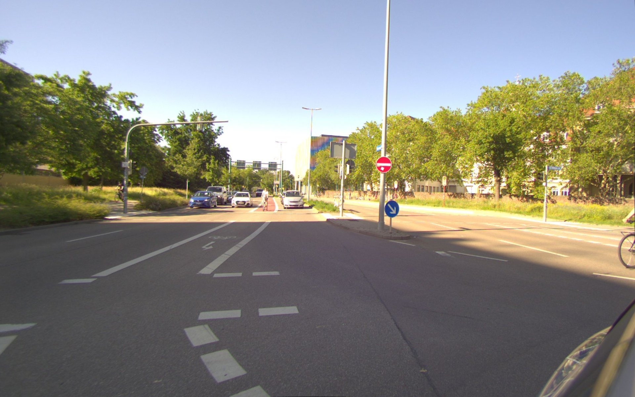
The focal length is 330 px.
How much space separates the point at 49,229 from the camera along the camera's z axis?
12285 millimetres

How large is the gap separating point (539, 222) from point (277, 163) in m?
55.1

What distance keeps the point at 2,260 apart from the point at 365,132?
74051mm

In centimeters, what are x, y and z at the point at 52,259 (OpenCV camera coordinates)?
(-560, 133, 703)

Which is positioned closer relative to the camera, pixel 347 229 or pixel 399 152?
pixel 347 229

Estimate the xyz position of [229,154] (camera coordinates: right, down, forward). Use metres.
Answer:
(-19.72, -9.06, 77.43)

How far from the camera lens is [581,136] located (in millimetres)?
44253

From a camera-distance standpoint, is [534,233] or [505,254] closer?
[505,254]

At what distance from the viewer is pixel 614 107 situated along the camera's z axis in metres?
37.0

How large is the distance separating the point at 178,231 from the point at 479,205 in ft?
99.3

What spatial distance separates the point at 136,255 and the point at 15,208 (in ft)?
29.5

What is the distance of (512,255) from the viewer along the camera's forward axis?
309 inches

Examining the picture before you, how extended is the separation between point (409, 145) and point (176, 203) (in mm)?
46266

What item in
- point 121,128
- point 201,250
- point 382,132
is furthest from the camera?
point 382,132

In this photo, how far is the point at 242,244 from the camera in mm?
9280

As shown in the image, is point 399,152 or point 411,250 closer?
point 411,250

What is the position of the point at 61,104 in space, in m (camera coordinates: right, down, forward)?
(-15.25, -5.25, 19.87)

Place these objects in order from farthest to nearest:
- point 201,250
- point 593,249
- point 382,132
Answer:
point 382,132, point 593,249, point 201,250

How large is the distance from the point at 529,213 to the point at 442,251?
70.4 ft

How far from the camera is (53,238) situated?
10.1m

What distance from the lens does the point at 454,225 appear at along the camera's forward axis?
15332 millimetres

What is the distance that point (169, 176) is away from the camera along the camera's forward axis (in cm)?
6333

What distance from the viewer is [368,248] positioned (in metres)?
8.64
